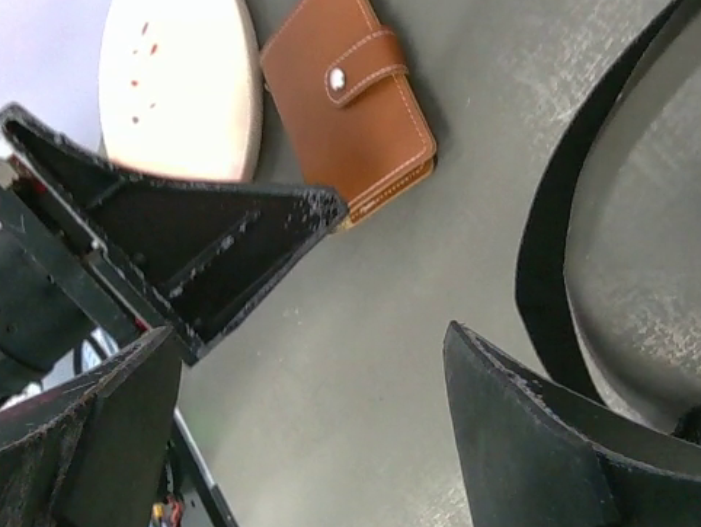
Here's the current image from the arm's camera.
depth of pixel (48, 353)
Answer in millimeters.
216mm
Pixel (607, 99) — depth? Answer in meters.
0.185m
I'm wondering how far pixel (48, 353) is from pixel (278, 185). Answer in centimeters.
11.1cm
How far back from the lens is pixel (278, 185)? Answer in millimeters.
211mm
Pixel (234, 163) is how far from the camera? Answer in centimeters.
33.5cm
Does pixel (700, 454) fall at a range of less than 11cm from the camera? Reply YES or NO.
YES
